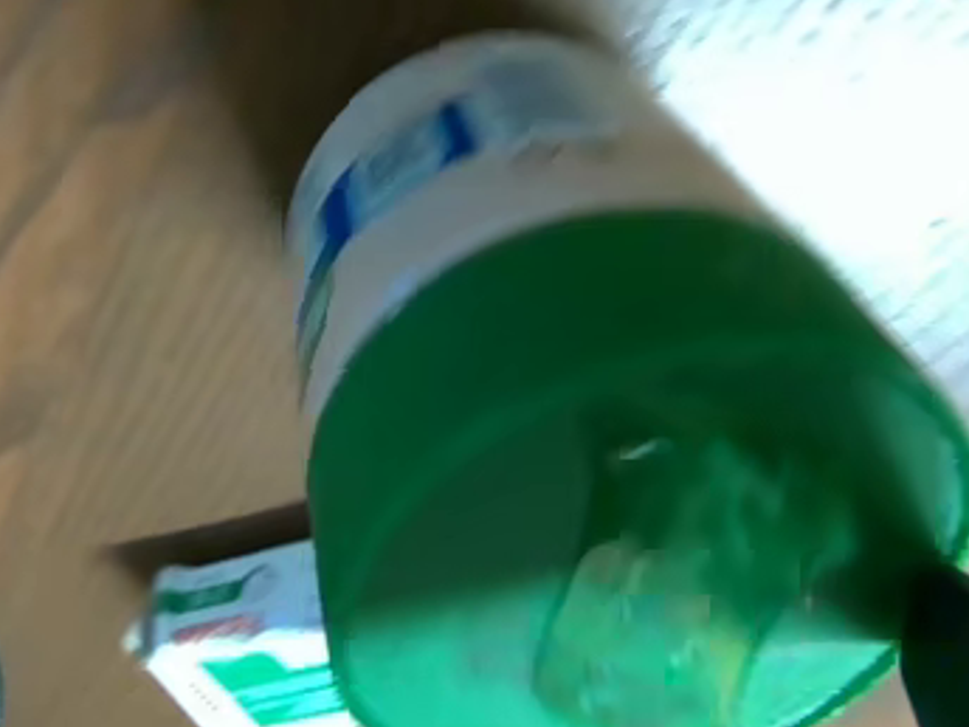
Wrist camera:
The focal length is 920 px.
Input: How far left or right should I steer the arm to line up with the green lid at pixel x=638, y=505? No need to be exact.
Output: About 2 cm right.
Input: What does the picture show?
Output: A blurry close-up shows a white container with a shiny green top above a wood-like surface, with a white, green and red box beside it.
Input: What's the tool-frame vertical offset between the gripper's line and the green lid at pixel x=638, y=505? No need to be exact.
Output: Approximately 2 cm up.
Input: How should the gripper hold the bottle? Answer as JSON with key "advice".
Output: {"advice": "Grip it around its sides, gently enough not to crush it."}
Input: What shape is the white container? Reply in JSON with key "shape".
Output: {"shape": "cylinder"}
